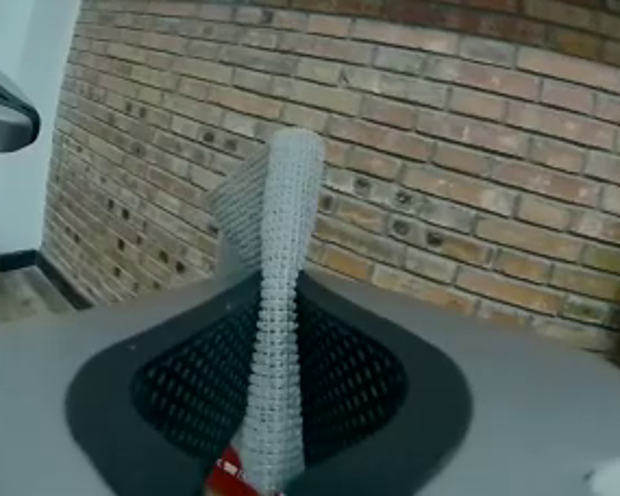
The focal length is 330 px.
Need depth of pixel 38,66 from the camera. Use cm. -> 94.7 cm
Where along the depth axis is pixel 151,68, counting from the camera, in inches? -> 33.8 in
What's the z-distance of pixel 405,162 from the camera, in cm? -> 68.1 cm
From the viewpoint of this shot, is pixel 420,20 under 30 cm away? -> no
